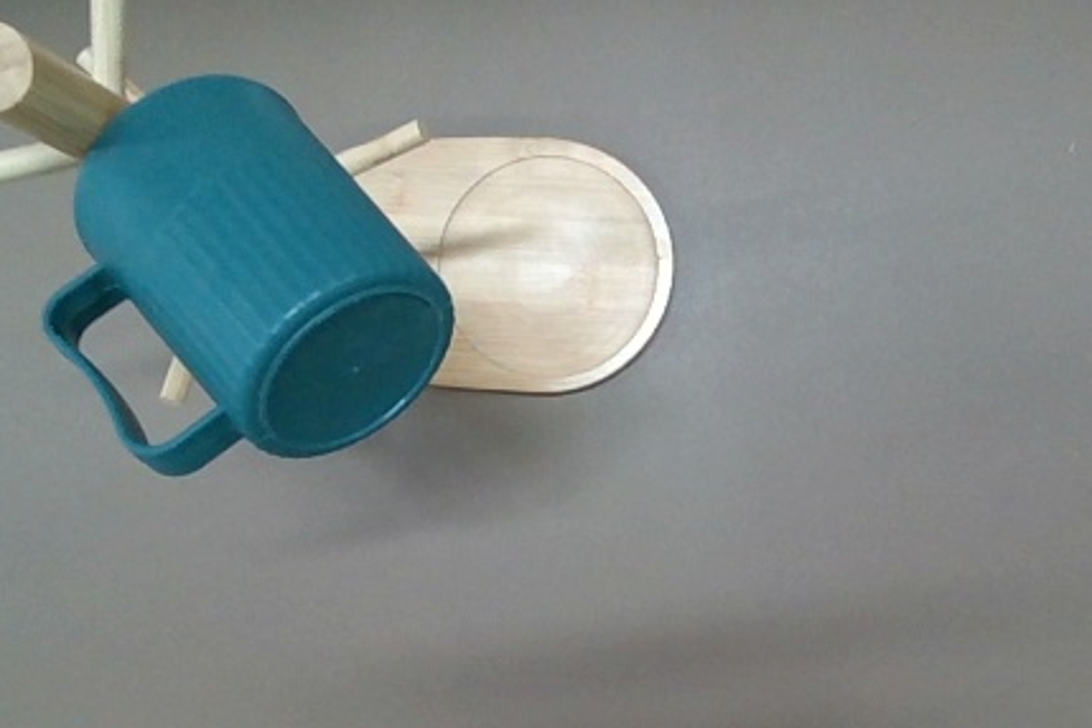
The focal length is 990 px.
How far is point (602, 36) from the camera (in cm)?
53.3
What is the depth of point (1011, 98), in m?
0.525
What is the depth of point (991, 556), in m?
0.542
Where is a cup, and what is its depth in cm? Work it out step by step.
Location: (215, 212)
Edges: (94, 146), (352, 441)
Size in the image = sqrt((352 - 94)^2 + (441 - 146)^2) = 392 px
Physical size: about 11.6 cm
Distance from the camera = focal length * physical size / size in the image = 990 * 11.6 / 392 = 29.3 cm
